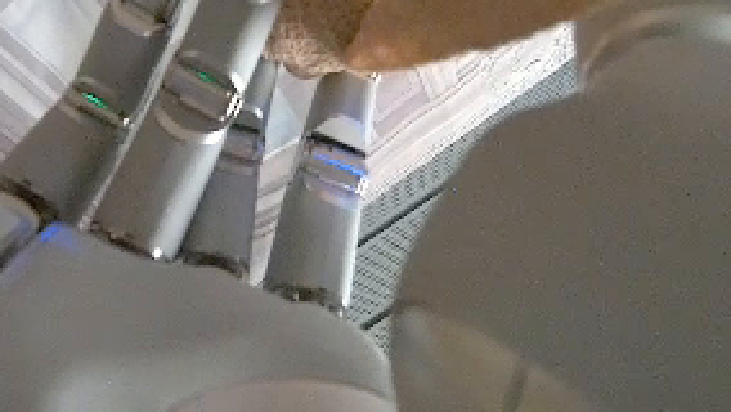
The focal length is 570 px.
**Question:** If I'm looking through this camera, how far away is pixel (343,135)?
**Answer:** 136 mm

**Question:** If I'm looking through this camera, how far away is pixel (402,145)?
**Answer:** 616 mm

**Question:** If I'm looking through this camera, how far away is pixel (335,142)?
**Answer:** 136 mm

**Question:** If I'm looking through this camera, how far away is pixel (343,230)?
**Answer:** 131 mm

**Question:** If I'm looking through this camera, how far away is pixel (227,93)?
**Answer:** 104 mm

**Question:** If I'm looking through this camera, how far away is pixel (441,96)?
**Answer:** 595 mm

